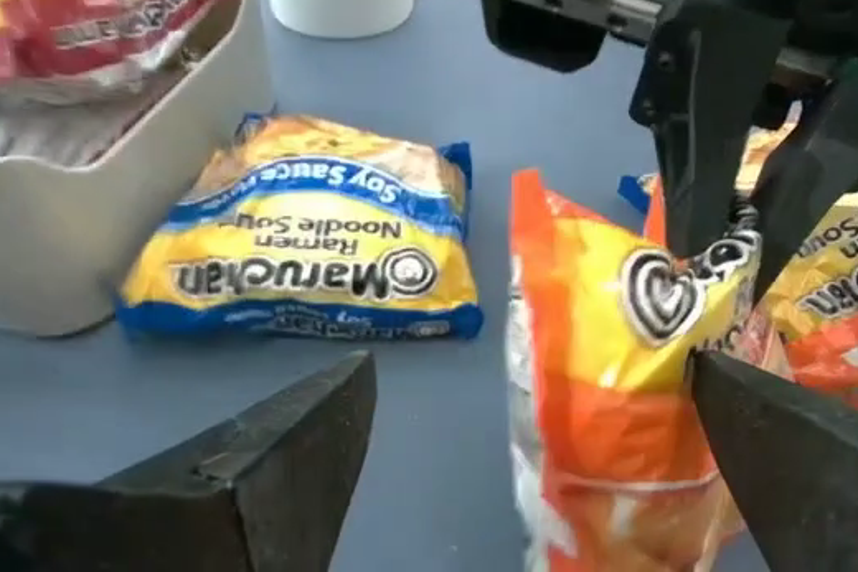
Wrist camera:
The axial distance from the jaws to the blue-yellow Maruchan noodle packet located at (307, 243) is 10.0 cm.
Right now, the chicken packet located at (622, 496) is 3.1 cm from the gripper tips.
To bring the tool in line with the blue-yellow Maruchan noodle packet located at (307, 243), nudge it left.
